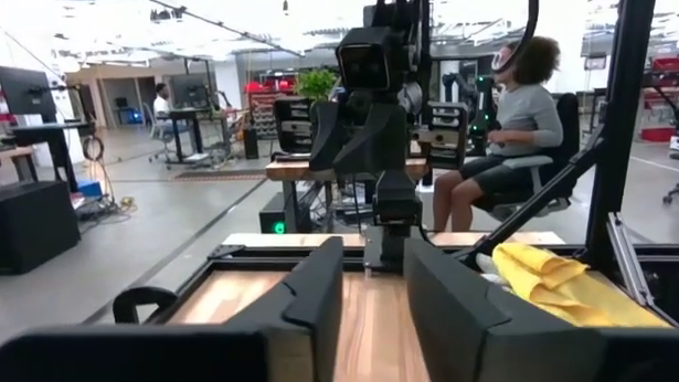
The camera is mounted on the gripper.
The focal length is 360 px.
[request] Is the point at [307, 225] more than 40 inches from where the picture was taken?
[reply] yes
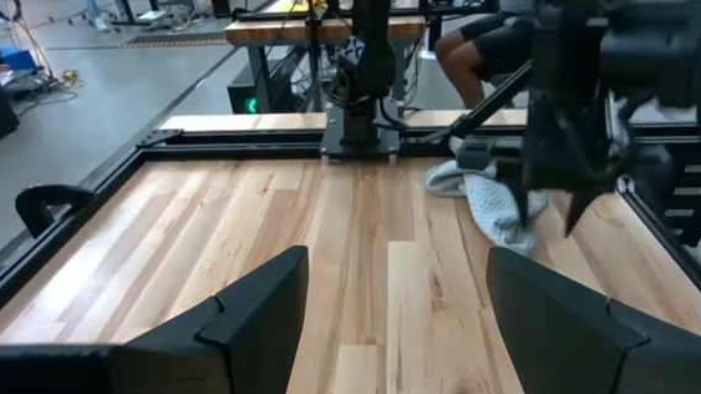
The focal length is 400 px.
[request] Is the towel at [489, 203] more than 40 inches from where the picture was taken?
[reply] no
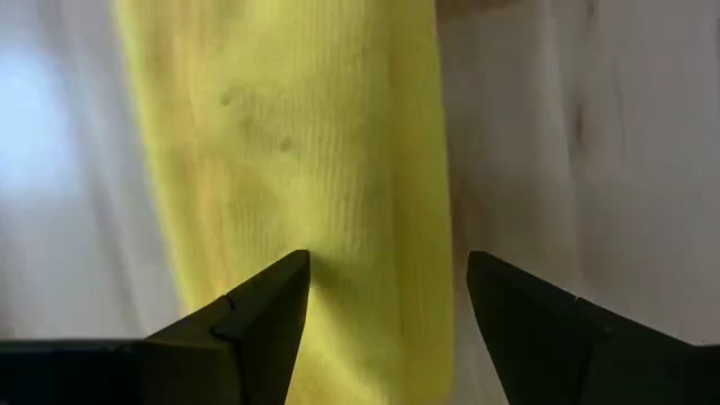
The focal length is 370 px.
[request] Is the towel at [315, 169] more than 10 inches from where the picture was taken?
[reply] no
